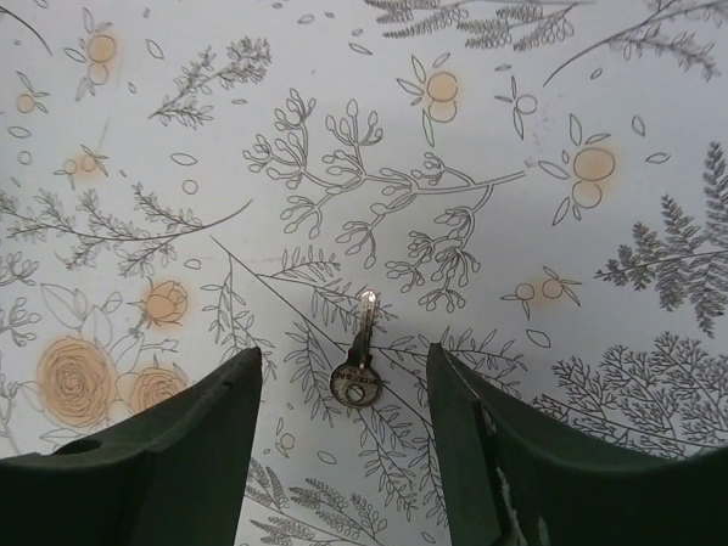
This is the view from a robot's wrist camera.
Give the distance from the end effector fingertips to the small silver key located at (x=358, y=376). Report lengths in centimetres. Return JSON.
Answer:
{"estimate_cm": 3.1}
